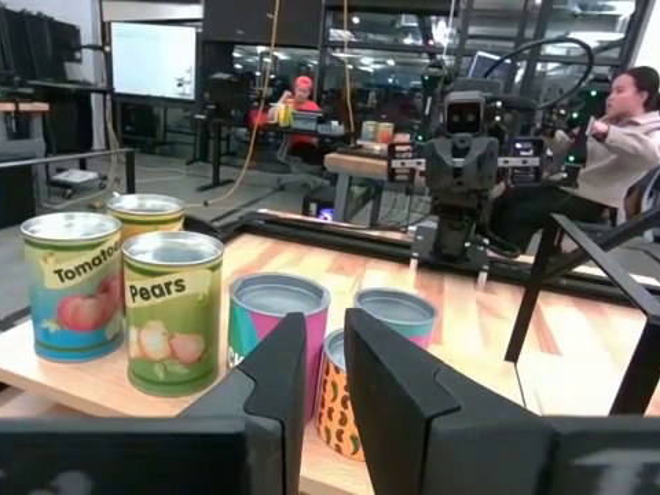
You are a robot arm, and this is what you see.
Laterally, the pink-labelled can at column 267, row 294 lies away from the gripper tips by 0.021 m to the left.
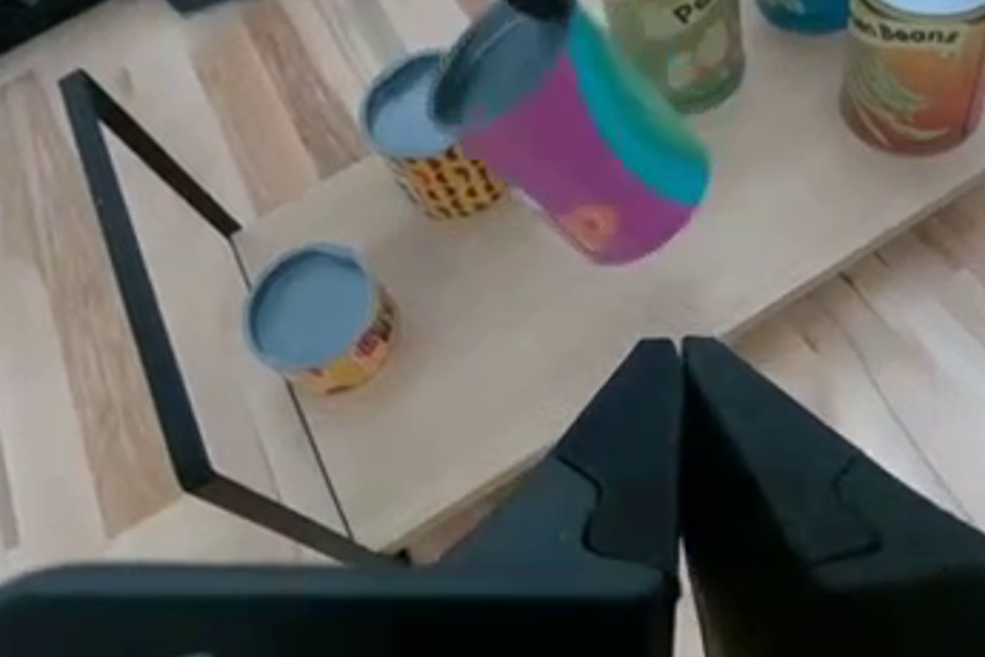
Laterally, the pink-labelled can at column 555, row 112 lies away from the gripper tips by 0.022 m to the left.
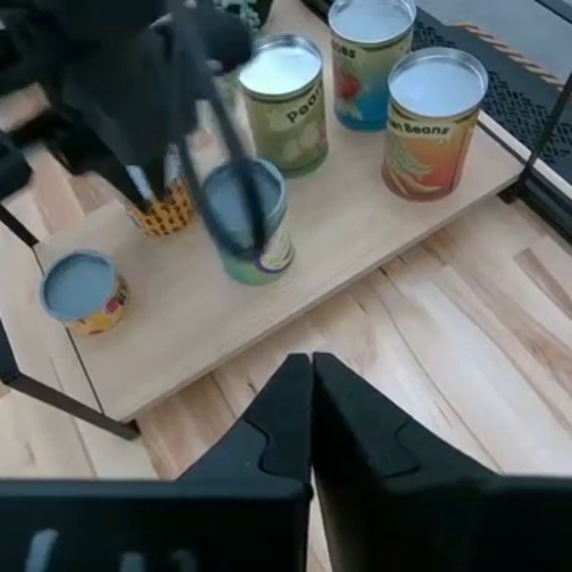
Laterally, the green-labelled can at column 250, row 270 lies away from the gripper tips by 0.018 m to the left.
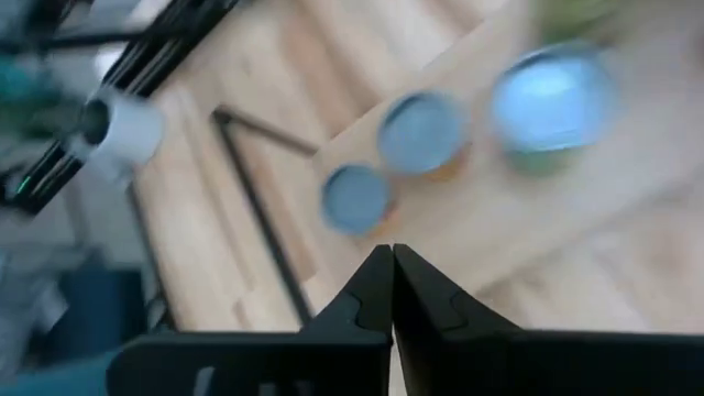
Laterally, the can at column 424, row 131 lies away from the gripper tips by 0.041 m to the right.
